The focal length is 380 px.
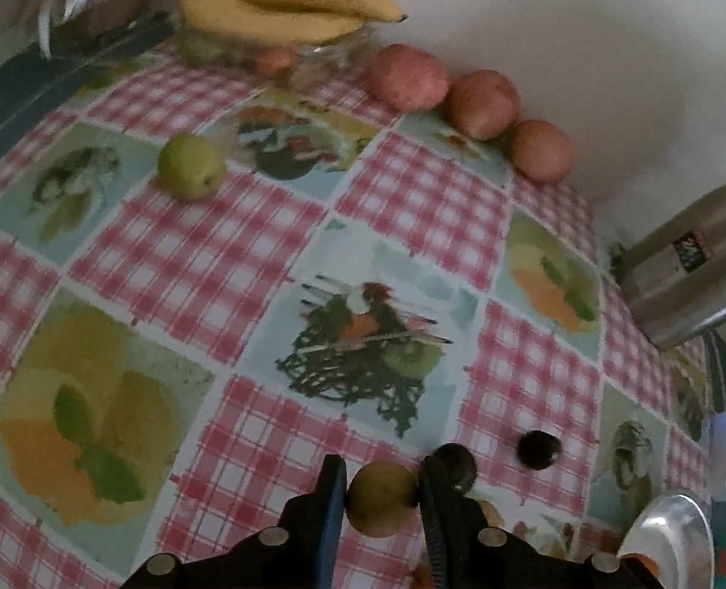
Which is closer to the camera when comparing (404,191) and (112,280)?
(112,280)

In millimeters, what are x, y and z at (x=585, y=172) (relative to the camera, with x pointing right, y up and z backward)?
(263, 161, -383)

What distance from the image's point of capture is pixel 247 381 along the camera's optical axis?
0.178 meters

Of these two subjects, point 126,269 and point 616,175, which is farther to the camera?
point 616,175

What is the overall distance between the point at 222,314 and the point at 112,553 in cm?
13.6

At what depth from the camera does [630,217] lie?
395 millimetres

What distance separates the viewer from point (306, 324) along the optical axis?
203mm

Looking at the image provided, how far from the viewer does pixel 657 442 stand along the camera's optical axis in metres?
0.249

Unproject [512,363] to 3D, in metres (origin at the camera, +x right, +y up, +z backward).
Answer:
(0.099, -0.044, -0.233)

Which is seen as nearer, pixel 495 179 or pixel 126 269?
pixel 126 269

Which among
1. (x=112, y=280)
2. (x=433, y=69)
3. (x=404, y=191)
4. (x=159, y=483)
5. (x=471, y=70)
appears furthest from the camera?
(x=471, y=70)

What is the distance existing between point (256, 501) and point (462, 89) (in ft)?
1.262

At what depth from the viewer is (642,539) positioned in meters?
0.194

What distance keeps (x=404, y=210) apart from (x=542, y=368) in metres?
0.150

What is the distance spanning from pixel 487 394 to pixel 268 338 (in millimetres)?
134

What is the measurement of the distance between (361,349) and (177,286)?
0.109m

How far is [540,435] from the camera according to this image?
0.193m

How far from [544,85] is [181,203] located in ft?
1.219

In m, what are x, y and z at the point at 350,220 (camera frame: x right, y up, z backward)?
(-0.009, 0.050, -0.248)

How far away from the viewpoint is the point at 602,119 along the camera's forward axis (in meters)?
0.330

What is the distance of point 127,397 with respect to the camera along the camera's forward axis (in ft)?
0.505

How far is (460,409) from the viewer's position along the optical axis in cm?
20.5

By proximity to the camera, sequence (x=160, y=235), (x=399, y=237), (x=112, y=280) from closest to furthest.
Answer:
(x=112, y=280)
(x=160, y=235)
(x=399, y=237)
